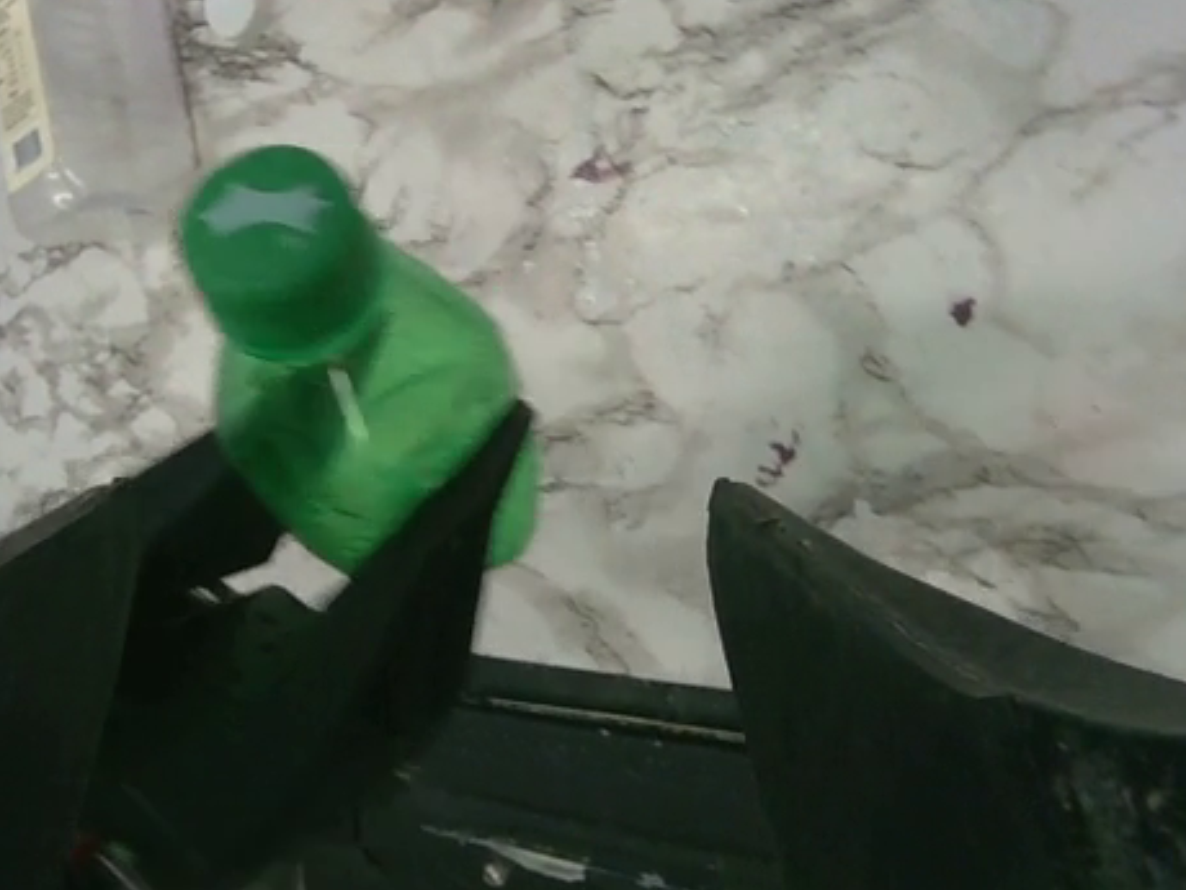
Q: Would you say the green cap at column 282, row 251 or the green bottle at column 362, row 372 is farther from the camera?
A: the green bottle
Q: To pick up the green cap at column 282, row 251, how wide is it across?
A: about 2.8 centimetres
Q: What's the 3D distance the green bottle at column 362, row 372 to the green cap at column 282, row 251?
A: about 3.8 centimetres
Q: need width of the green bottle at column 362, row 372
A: about 5.4 centimetres
